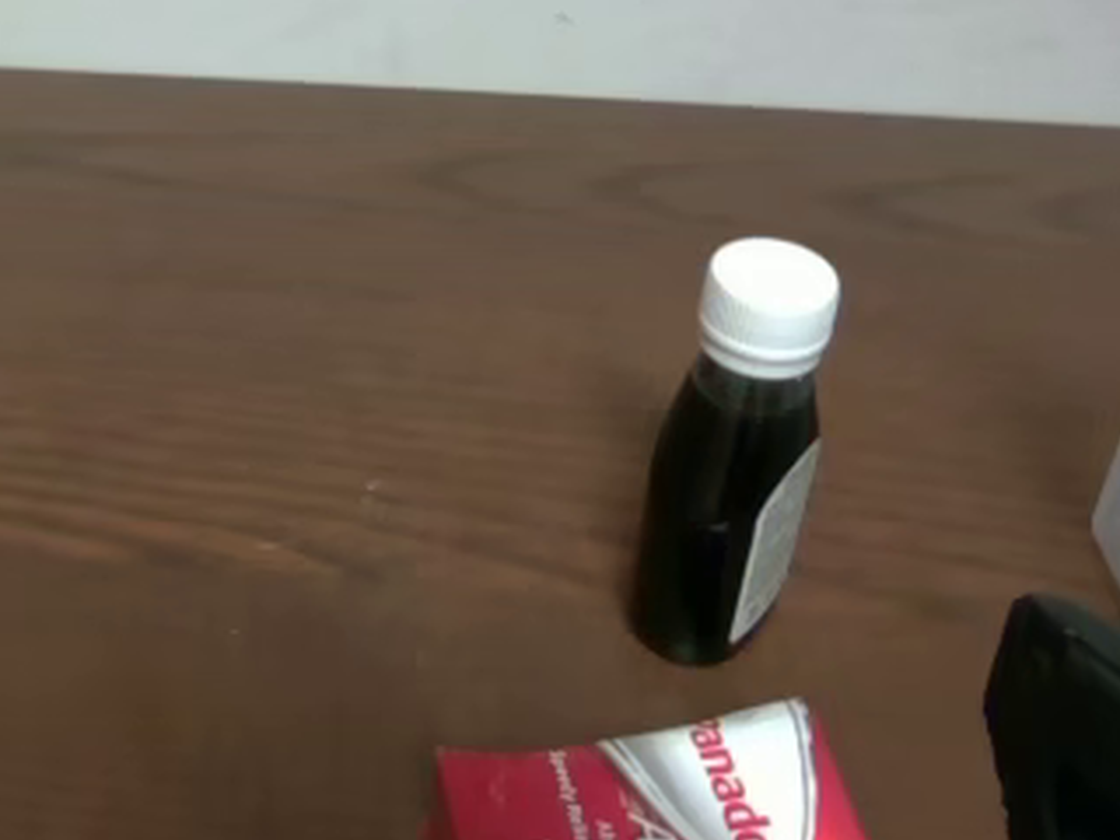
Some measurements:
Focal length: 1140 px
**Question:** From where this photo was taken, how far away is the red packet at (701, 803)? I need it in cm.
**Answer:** The depth is 22.9 cm.

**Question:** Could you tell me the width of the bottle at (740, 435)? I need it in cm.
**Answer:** About 3.8 cm across.

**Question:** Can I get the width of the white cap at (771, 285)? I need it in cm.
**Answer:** About 2.8 cm, judging by the image.

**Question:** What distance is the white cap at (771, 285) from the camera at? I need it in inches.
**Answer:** Looks like 10.1 in.

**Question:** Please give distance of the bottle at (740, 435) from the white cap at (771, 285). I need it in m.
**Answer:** Just about 0.038 m.

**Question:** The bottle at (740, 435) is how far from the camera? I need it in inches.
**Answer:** About 10.5 in from the camera.

